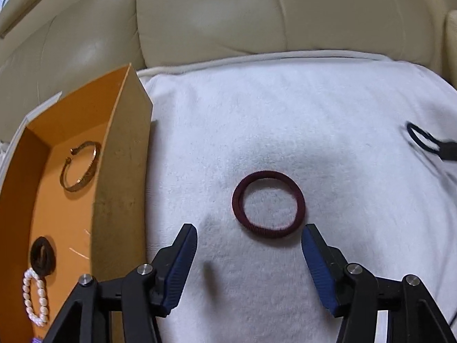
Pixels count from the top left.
To fit around the dark scrunchie @ (269, 233), the fingers should spread 0.052 m.
Measured point to point, the dark scrunchie @ (269, 233) and the orange box @ (93, 227) are 0.106 m apart.
Of the orange box and the white blanket @ (400, 211), the camera is farther from the white blanket.
